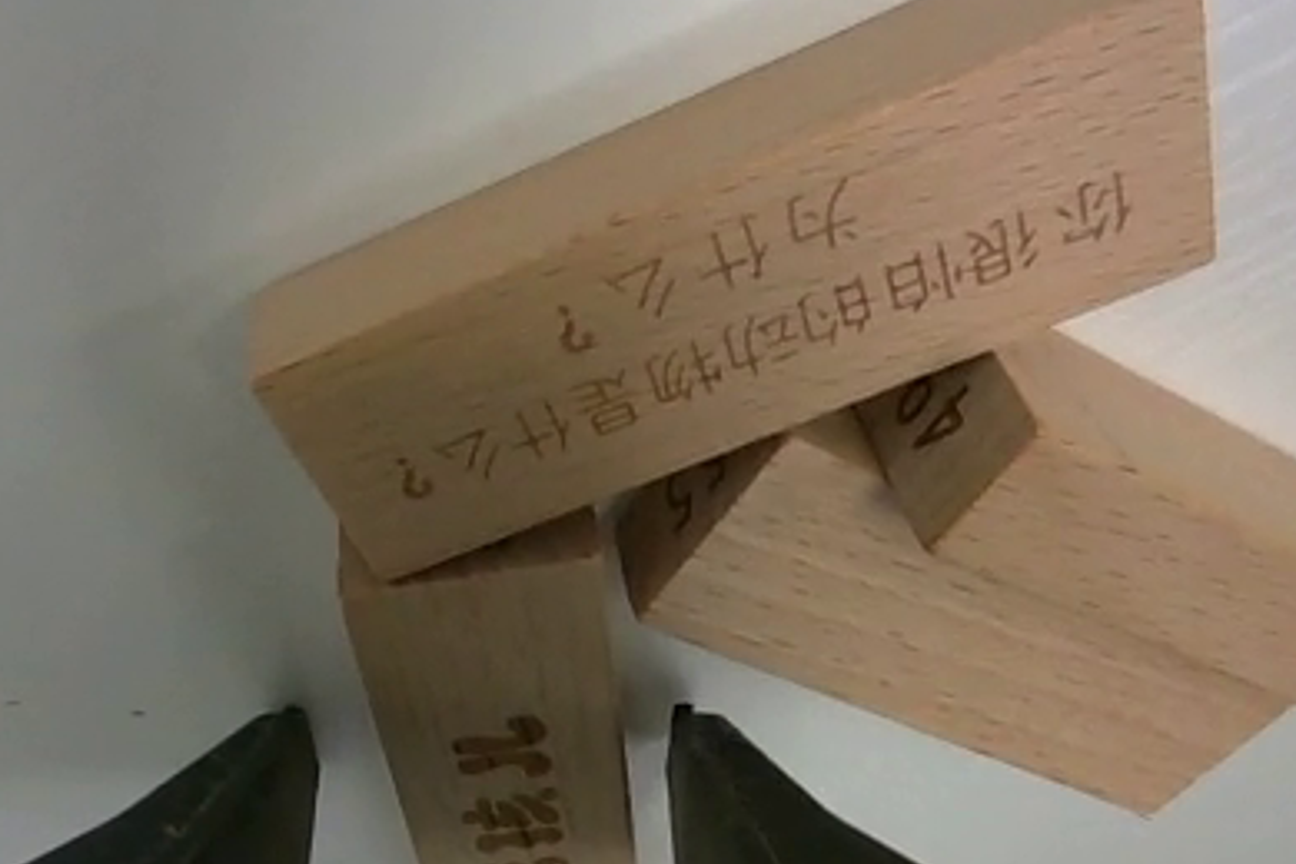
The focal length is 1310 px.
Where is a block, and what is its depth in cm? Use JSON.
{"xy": [968, 171], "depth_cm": 9.6}
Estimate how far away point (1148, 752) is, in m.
0.145
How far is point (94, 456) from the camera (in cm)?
12.1
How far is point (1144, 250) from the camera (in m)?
0.101
